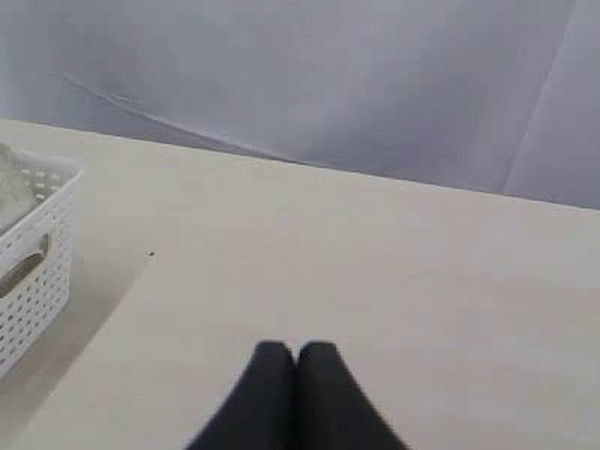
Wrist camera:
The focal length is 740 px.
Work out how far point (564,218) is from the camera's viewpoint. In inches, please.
Looks like 24.5 in.
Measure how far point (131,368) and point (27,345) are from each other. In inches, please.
That's roughly 2.4 in.
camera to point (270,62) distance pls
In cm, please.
Looks like 85.7 cm.
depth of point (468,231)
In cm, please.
Its depth is about 58.8 cm.
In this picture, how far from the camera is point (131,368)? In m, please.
I'd say 0.422 m.
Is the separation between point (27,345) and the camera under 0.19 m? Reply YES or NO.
NO
